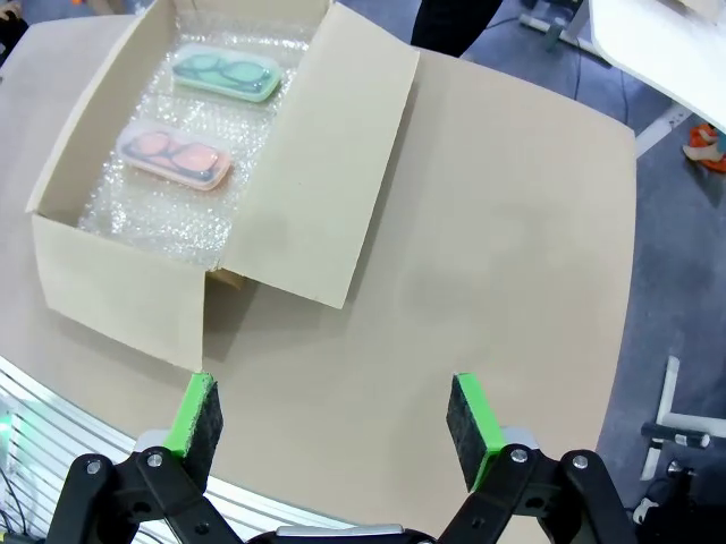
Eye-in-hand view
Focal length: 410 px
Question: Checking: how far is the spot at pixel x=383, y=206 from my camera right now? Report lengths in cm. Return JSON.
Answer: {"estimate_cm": 46.3}

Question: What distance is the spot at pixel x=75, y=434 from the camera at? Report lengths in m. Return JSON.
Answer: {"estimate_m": 0.402}

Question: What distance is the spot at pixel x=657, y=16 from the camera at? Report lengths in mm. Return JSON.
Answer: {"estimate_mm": 581}

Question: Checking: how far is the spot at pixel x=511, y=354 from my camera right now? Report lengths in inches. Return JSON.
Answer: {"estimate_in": 17.1}

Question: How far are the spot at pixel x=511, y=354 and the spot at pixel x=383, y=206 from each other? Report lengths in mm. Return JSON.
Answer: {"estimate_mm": 221}

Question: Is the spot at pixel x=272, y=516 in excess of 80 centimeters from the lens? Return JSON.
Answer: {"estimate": false}

